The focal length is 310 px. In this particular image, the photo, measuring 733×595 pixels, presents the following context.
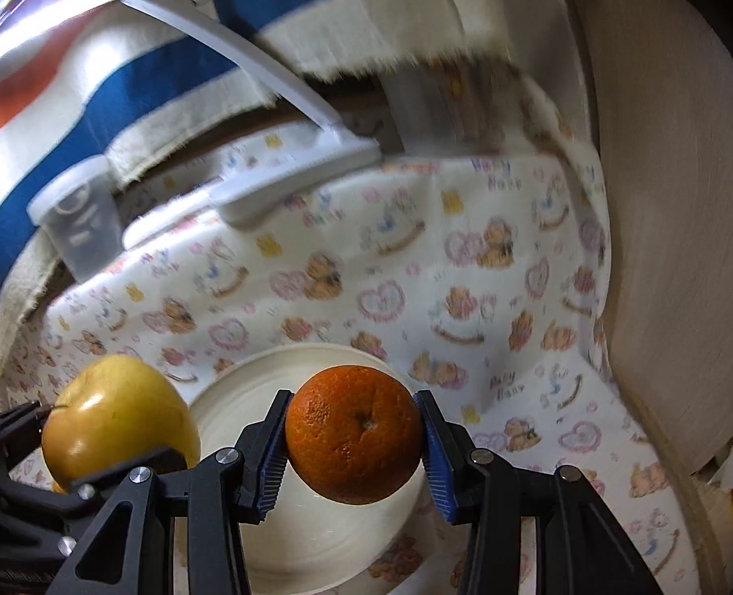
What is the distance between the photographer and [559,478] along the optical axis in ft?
0.20

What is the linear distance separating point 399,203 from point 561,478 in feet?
0.60

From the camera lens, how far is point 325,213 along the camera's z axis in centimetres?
19.9

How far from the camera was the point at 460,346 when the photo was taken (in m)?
0.23

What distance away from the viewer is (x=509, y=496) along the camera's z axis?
0.06 metres

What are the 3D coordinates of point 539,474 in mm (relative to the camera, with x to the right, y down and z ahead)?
(50, 49, 66)

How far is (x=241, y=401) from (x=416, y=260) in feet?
0.60

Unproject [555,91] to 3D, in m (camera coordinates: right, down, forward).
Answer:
(0.153, -0.170, 0.170)

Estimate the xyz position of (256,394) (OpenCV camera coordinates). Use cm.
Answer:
(-9.1, 8.0, 23.4)

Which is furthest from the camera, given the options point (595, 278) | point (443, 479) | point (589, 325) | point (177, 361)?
point (177, 361)

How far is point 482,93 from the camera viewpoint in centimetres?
17.6

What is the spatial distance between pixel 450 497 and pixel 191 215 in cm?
27.4

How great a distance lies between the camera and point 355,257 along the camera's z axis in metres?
0.22

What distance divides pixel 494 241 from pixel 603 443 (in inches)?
6.72

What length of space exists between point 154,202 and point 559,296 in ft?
1.41

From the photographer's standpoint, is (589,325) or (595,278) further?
(589,325)

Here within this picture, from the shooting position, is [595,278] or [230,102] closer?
[595,278]

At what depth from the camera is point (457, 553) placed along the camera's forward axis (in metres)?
0.12

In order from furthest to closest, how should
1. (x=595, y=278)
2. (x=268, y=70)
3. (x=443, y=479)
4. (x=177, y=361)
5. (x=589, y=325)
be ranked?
1. (x=177, y=361)
2. (x=589, y=325)
3. (x=595, y=278)
4. (x=268, y=70)
5. (x=443, y=479)

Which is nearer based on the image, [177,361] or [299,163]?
[299,163]

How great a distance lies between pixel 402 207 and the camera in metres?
0.20

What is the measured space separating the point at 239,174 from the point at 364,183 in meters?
0.11

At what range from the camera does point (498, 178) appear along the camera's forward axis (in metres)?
0.19
